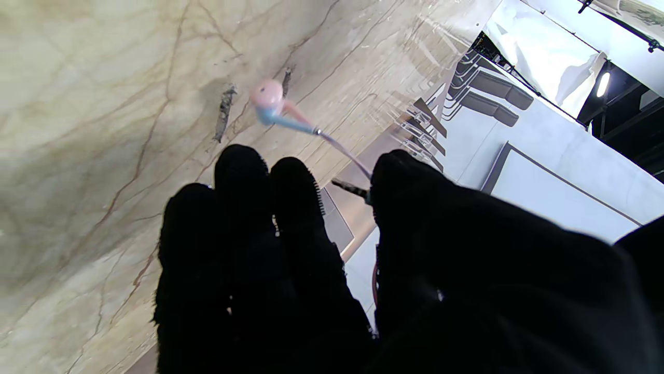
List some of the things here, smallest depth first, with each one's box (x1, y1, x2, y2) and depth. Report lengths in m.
1. white board: [482, 143, 640, 243], 0.840 m
2. gray chair: [441, 88, 519, 127], 1.009 m
3. gray chair: [448, 69, 534, 110], 1.041 m
4. white board: [483, 0, 606, 117], 3.379 m

